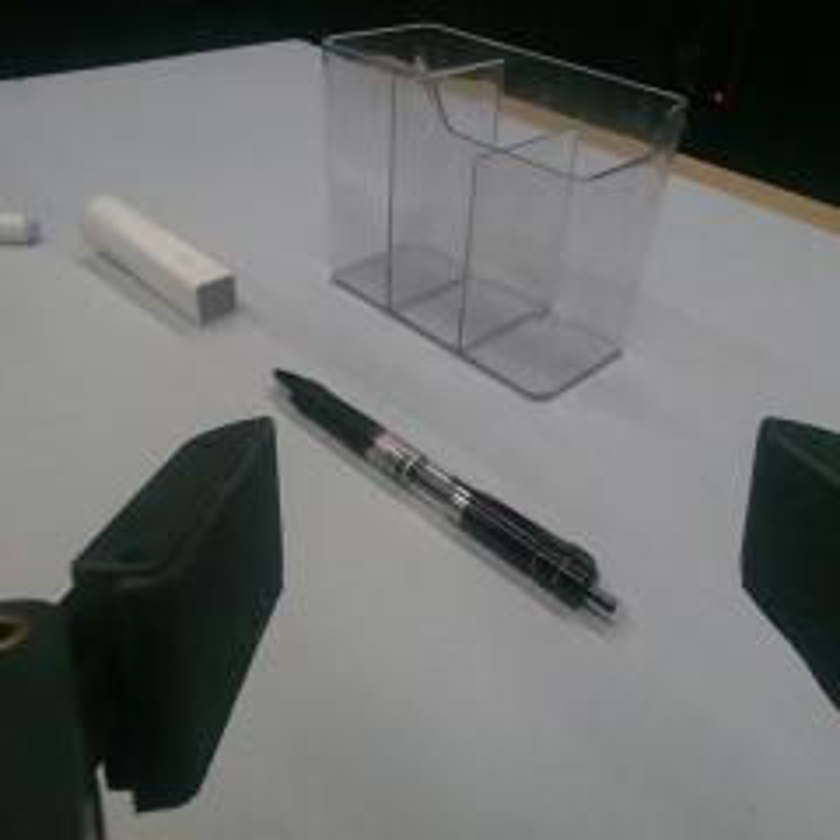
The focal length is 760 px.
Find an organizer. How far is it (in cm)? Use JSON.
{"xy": [533, 124], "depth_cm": 30.2}
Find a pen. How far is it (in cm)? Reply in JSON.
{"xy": [519, 540], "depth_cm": 21.6}
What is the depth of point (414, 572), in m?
0.216
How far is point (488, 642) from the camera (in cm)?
19.9
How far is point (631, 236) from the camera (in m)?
0.268
